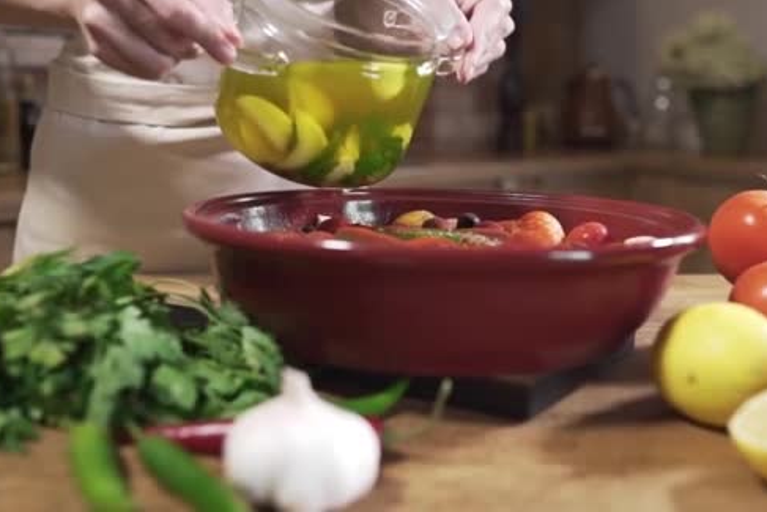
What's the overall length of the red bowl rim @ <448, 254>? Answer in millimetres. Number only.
266
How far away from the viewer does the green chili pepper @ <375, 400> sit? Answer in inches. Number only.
32.7
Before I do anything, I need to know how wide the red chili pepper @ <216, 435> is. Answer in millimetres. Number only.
15
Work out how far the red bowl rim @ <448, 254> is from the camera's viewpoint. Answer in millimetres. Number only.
833
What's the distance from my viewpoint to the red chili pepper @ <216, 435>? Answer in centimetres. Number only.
79.9
